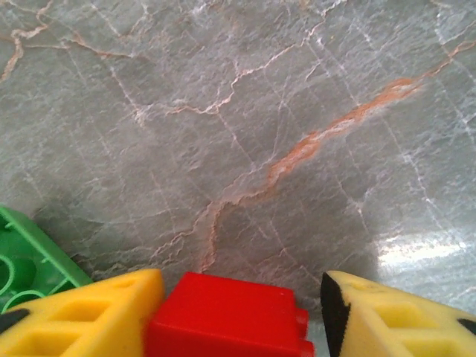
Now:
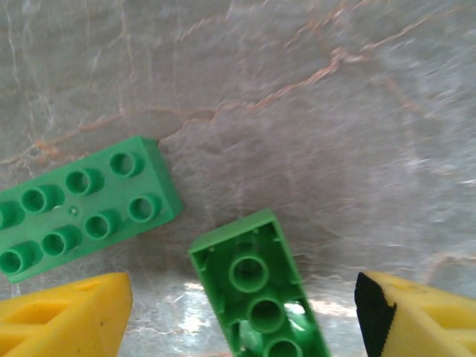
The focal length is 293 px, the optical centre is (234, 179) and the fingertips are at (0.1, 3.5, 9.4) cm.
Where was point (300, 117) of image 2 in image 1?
[14, 116]
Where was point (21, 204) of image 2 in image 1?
out of view
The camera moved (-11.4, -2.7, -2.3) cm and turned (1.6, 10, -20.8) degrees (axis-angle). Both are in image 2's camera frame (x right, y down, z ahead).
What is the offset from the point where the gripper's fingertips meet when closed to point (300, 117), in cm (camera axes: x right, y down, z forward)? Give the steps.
Same point in image 1: (14, 116)
Lens distortion: small
With the camera's turn undone = (14, 116) rotated by (-1.6, -10, 20.8) degrees = (-31, 21)
Shift in x = -31 - 300 = -331 px
Pixels from centre = -31 - 234 = -265 px
Depth = (focal length * move right - pixels from centre * move ahead) / shift = (293 * (-11.4) - (-265) * (-2.3)) / (-331) = (-3340.2 - 609.5) / (-331) = -3949.7 / (-331) = 11.9 cm
Right of the camera = (x - centre x) * depth / focal length = (300 - 234) * 11.9 / 293 = 2.7 cm
Down from the camera = (y - centre y) * depth / focal length = (117 - 179) * 11.9 / 293 = -2.5 cm
Offset = (right, down, depth) - fingertips = (2.7, -2.5, 11.9) - (0.1, 3.5, 9.4) = (2.6, -6.0, 2.5) cm
Between the fingers? no
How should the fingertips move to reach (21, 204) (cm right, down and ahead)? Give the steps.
Same point in image 1: out of view, so can't triangulate
Depth by eye ≈ 9.5 cm
Right of the camera = (x - centre x) * depth / focal length = (21 - 234) * 9.5 / 293 = -6.9 cm
Down from the camera = (y - centre y) * depth / focal length = (204 - 179) * 9.5 / 293 = 0.8 cm
Offset = (right, down, depth) - fingertips = (-6.9, 0.8, 9.5) - (0.1, 3.5, 9.4) = (-7.0, -2.7, 0.1) cm
Between the fingers? no
